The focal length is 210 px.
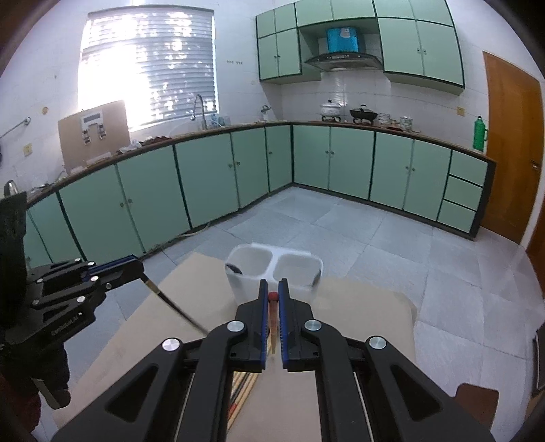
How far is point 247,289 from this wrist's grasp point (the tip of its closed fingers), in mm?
203

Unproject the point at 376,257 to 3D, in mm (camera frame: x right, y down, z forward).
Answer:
(690, 175, 1270)

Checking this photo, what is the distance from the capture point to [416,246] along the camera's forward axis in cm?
132.6

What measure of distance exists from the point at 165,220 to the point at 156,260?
0.302 m

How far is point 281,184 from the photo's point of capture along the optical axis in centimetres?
230.3

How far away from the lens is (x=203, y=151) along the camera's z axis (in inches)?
56.46

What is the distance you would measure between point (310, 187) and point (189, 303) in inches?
85.21

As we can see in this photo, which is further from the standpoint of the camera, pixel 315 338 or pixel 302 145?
pixel 302 145

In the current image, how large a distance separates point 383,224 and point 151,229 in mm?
1852

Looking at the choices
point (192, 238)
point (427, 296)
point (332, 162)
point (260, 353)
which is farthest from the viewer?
point (332, 162)

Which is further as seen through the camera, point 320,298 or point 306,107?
point 306,107

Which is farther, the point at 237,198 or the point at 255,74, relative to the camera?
the point at 255,74

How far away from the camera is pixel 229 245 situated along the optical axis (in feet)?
4.879

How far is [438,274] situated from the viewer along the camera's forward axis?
41.20 inches

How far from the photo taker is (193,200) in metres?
1.522

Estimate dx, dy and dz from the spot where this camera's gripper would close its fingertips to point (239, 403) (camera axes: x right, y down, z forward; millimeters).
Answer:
(-50, 216, 97)

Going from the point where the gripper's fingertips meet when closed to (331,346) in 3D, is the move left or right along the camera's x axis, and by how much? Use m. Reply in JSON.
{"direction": "right", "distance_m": 0.019}

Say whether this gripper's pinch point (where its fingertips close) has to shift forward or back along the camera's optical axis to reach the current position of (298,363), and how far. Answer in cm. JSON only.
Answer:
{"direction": "back", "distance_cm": 6.6}

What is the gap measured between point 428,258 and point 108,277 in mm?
1647

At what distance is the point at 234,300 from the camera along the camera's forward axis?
0.413 metres

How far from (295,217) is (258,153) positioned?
2.273ft

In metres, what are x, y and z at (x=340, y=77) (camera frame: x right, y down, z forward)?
(0.816, -1.870, 1.930)

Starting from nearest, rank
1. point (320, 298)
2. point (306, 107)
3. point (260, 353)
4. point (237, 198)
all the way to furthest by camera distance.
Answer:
point (260, 353) < point (320, 298) < point (237, 198) < point (306, 107)

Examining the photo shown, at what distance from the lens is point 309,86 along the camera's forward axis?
2251 mm

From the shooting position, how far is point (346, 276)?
114.6 centimetres

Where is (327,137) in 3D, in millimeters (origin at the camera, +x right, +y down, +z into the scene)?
(558, -962, 1931)

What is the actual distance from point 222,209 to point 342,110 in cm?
186.3
